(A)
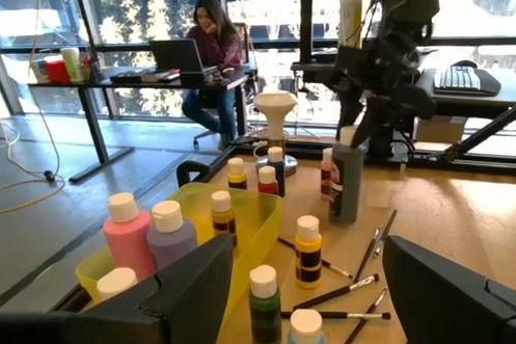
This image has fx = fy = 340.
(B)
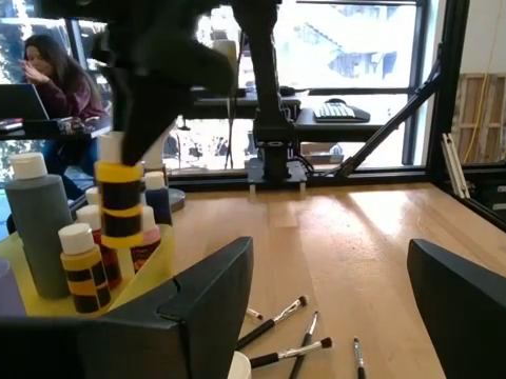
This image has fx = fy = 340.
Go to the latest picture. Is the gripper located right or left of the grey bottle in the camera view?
Right

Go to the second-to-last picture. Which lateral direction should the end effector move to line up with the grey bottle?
Right

